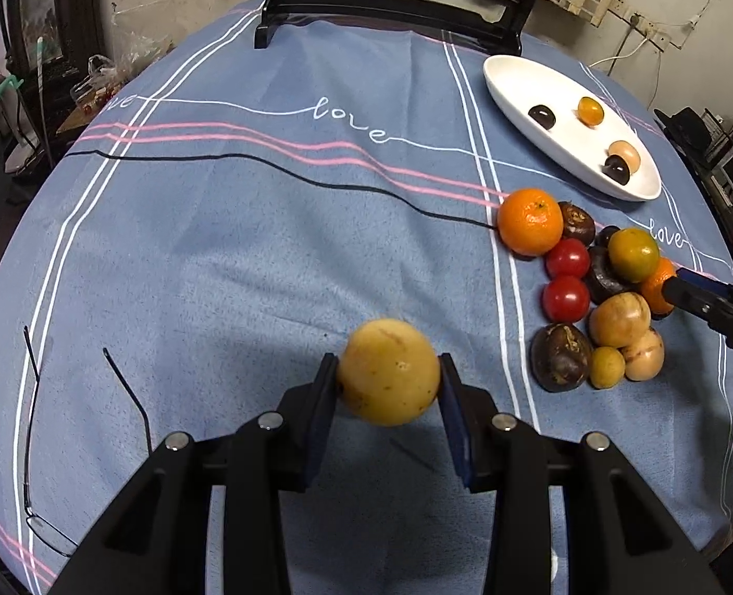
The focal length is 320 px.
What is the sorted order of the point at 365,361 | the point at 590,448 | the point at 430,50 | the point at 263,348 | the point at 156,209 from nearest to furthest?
the point at 590,448 < the point at 365,361 < the point at 263,348 < the point at 156,209 < the point at 430,50

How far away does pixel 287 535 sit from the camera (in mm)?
112

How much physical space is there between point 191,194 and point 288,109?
0.110 m

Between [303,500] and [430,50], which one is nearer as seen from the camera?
[303,500]

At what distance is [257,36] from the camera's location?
10.82 inches

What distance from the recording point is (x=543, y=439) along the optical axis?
6.8cm

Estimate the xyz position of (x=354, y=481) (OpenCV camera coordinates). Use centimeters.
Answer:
(-0.6, 8.3, 12.7)

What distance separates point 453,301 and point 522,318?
0.158 ft

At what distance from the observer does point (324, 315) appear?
0.512 ft

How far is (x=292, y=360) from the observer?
0.146 metres

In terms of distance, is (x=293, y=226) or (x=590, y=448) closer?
(x=590, y=448)

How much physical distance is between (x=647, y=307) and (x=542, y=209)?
3.86 inches

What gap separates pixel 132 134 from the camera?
0.188m

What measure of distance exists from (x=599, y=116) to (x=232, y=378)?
0.469m

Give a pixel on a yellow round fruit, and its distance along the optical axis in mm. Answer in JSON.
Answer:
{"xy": [388, 371], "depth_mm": 103}

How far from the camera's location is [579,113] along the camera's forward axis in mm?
296

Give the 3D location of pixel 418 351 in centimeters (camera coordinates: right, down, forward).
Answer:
(1.8, 1.8, 10.8)

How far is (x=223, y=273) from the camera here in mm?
152
